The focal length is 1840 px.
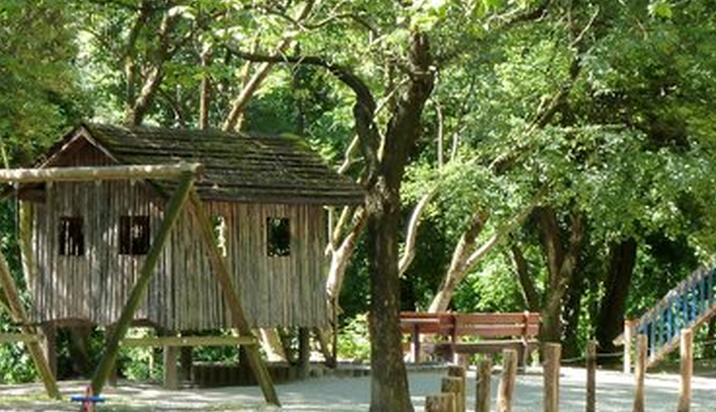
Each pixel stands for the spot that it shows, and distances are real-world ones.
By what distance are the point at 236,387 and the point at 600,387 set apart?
22.9 feet

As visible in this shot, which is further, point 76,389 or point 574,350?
point 574,350

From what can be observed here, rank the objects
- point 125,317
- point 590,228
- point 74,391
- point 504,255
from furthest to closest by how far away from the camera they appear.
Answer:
1. point 504,255
2. point 590,228
3. point 74,391
4. point 125,317

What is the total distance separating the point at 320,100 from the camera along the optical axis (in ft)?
154

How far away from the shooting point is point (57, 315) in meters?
30.1

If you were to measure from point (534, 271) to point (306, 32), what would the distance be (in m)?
32.2

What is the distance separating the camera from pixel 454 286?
4142 cm

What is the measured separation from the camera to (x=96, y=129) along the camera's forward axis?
28.5 m

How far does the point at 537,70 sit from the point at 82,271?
9914mm

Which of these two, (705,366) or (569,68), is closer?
(569,68)

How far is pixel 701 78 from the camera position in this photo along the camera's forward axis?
3305cm

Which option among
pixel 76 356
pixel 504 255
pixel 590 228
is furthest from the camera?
pixel 504 255

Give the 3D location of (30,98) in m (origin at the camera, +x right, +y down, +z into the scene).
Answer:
(-5.08, -1.67, 28.47)

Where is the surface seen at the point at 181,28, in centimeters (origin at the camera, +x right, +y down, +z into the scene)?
(-322, -325, 3357)

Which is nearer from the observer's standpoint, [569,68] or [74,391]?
[74,391]

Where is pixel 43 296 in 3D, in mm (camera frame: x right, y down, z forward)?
(-5195, 1496, 30314)

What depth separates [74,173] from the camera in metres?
24.5

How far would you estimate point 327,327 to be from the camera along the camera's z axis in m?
33.2

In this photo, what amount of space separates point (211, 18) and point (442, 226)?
2132 cm

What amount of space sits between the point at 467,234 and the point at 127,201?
1244 cm

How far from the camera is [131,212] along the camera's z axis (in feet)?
96.4

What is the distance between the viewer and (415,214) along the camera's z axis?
3875 centimetres

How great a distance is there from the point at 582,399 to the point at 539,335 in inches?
454
